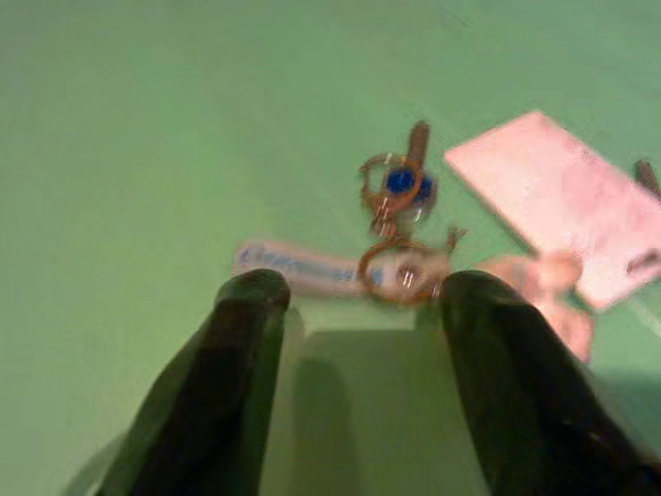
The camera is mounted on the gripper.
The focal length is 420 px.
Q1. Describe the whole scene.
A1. Two dark gripper fingers reach over a green surface toward a few small items. These include a pale strip with a metal ring, a small object with a blue part and another ring, and a pinkish-white rectangular tag on the right. The picture is rather blurry.

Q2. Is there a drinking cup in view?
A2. No, there is no drinking cup in view.

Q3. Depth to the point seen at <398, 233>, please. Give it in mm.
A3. Roughly 150 millimetres

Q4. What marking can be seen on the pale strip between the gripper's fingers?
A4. It has blurry blue lettering along it.

